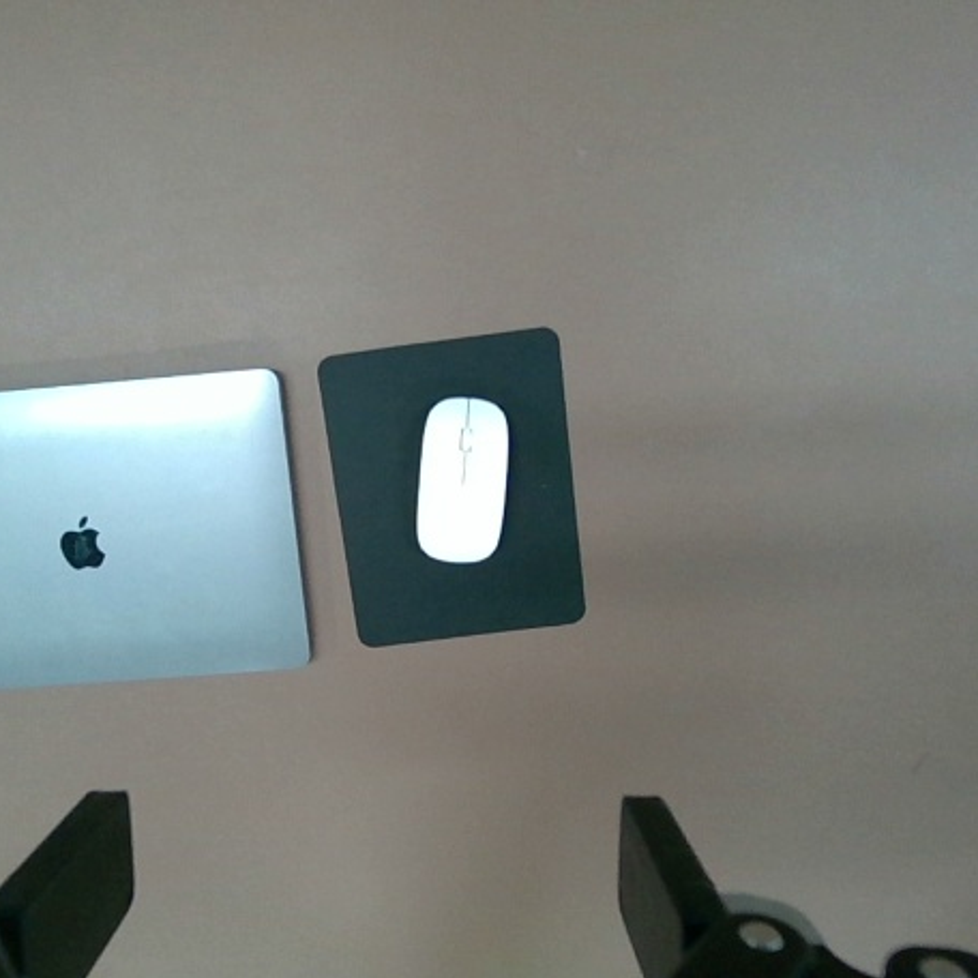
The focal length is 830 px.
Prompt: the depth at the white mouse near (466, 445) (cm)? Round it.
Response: 55 cm

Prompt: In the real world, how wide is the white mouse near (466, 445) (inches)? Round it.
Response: 2 in

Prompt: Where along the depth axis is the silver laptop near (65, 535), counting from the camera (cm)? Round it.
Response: 58 cm

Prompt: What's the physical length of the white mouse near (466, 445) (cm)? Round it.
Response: 11 cm

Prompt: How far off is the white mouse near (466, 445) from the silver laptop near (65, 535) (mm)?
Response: 287 mm

